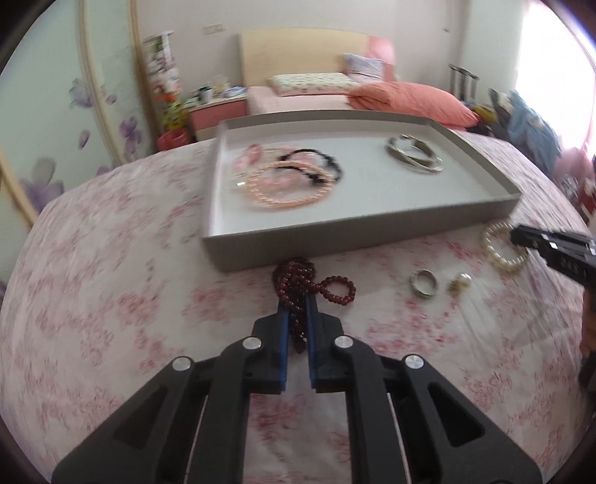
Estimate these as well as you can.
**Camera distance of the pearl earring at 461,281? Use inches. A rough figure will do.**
Roughly 5 inches

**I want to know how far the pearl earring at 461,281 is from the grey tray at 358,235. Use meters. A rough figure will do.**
Roughly 0.08 meters

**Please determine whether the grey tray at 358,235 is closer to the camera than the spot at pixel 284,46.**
Yes

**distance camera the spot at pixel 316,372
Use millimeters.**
Roughly 63 millimeters

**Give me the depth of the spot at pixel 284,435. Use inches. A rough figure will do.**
Roughly 3 inches

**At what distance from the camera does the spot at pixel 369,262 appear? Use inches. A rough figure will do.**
Roughly 6 inches

